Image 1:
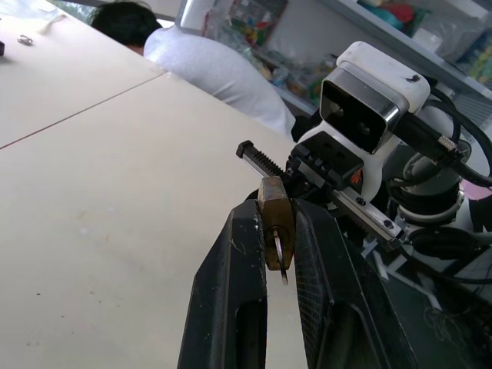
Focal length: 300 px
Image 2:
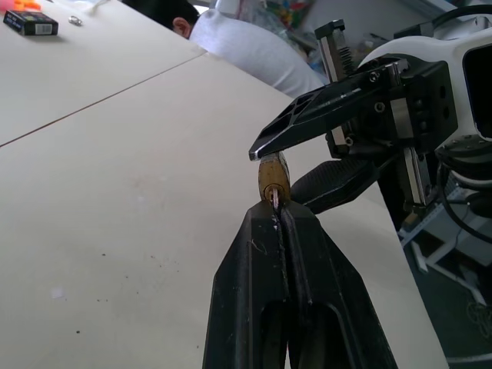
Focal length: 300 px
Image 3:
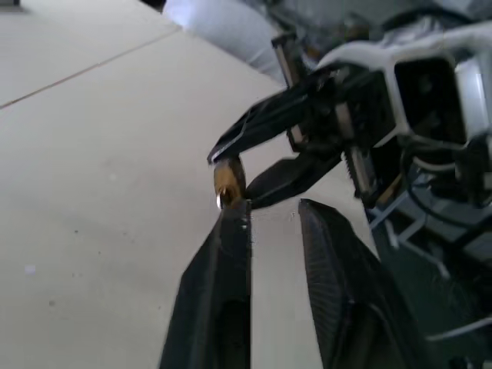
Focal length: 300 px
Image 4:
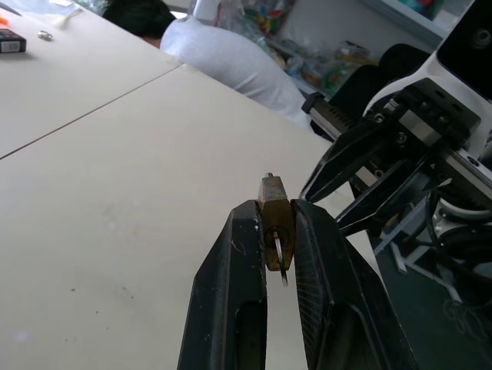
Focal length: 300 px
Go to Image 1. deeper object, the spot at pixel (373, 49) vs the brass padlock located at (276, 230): spot at pixel (373, 49)
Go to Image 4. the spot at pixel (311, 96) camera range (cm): 17.0
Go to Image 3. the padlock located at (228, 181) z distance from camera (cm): 13.0
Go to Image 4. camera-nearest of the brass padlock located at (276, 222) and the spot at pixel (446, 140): brass padlock located at (276, 222)
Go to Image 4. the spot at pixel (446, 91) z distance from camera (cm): 14.4
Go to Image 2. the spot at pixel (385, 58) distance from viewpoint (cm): 14.7
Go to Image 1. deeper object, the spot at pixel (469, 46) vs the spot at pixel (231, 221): spot at pixel (469, 46)
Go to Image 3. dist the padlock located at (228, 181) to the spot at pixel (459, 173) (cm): 11.1
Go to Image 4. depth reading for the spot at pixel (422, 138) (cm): 13.8
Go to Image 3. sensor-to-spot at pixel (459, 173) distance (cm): 14.4
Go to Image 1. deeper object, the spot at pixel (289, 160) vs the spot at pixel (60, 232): spot at pixel (60, 232)
